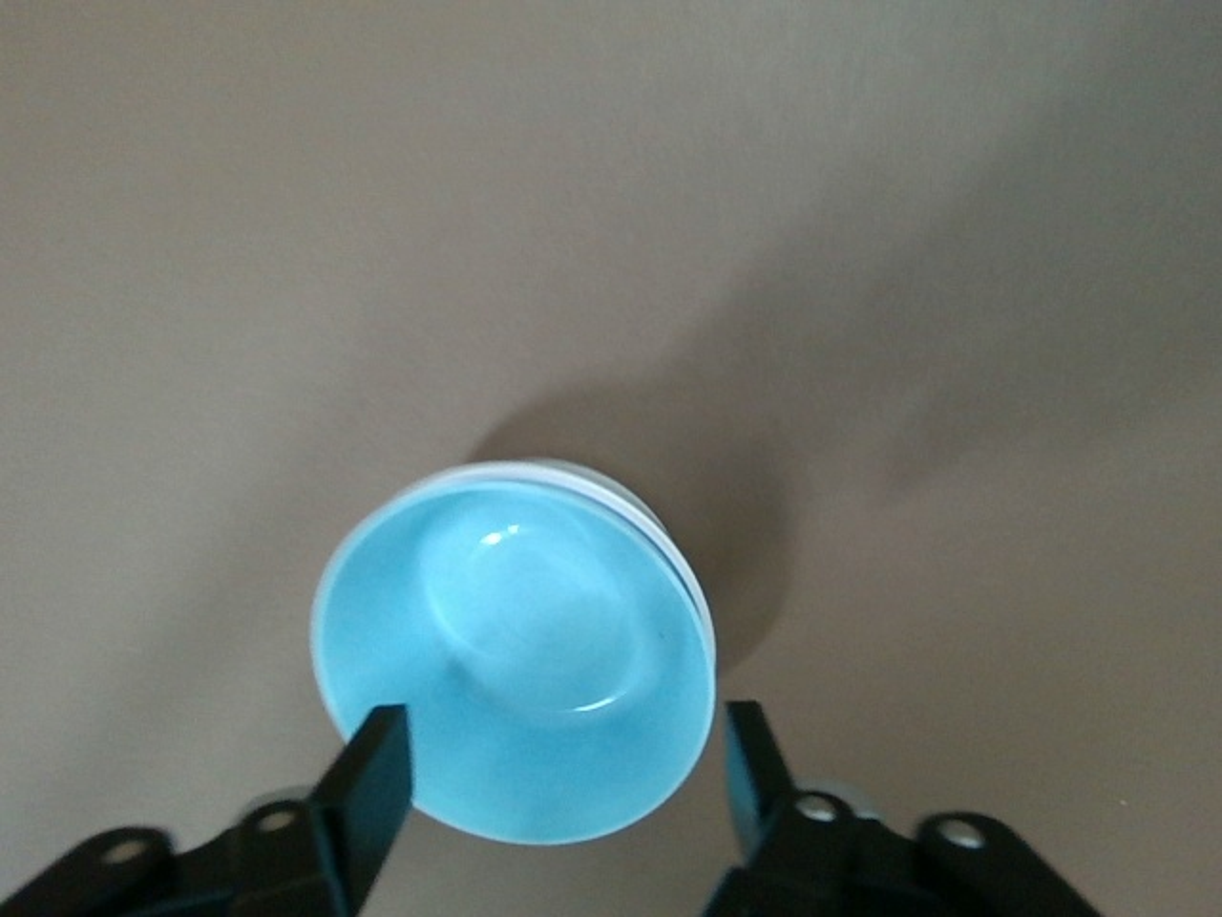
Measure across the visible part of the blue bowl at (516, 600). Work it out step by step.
Real span ~ 11.2 cm
Edges: (382, 509), (668, 795)
Span in pixels = sqrt((668 - 382)**2 + (795 - 509)**2) = 404 px
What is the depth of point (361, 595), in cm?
21.4
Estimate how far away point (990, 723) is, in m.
0.251
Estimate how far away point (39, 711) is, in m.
0.304
